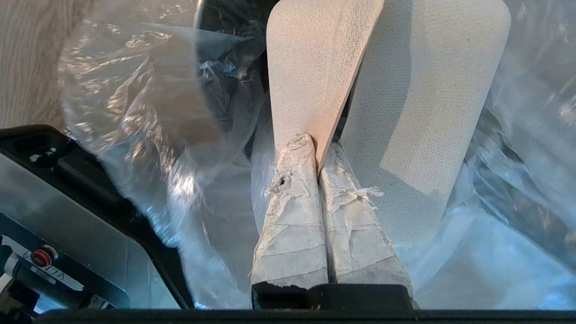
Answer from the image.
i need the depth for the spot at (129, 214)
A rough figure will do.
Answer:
39 cm
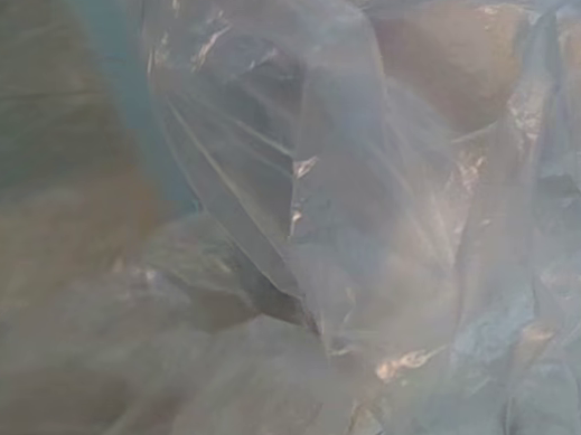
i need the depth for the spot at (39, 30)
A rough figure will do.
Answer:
168 cm
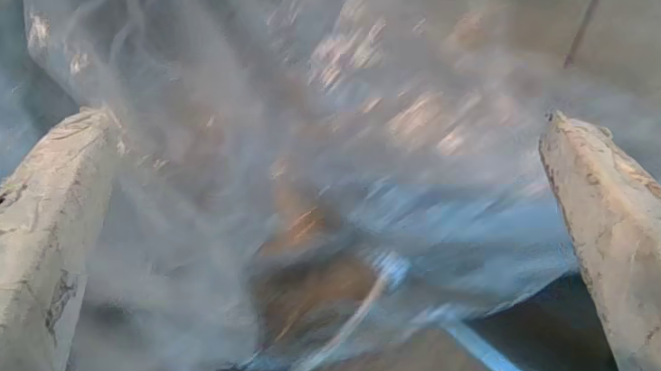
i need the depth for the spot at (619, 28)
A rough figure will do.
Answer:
55 cm
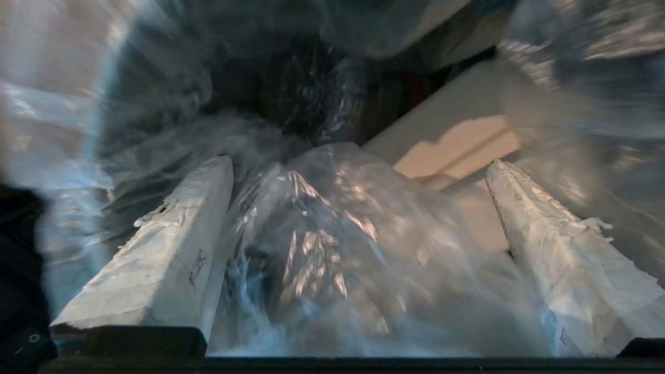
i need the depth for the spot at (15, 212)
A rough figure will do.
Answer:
31 cm
